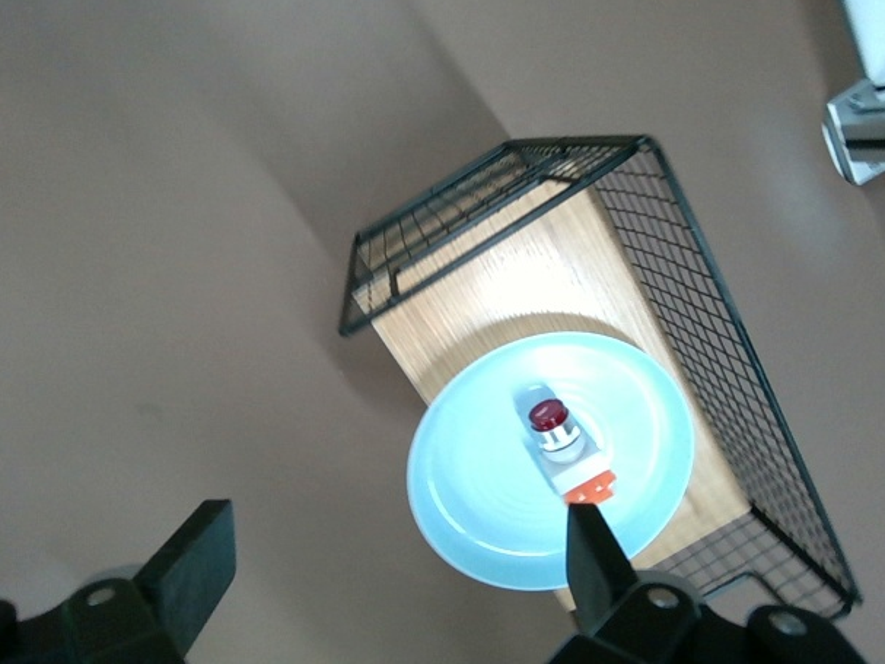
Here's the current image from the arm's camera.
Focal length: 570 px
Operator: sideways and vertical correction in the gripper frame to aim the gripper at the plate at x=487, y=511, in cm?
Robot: Right by 4.5 centimeters / down by 8.5 centimeters.
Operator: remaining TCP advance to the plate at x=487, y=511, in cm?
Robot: 20.9 centimeters.
